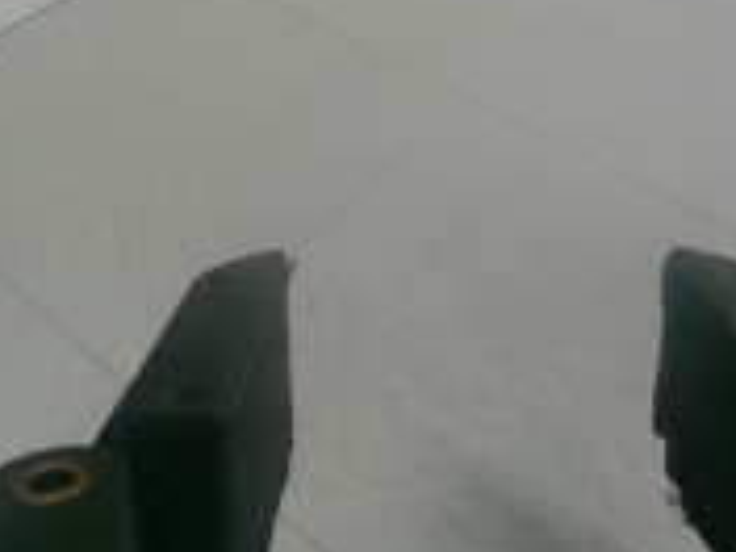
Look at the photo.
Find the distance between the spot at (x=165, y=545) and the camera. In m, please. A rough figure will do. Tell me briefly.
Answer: Depth: 0.07 m.
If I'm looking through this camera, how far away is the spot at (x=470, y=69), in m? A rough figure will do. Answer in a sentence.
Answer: The spot at (x=470, y=69) sits about 0.20 m away.
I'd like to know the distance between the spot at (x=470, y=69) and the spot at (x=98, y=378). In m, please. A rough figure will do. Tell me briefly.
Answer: Straight line: 0.10 m.
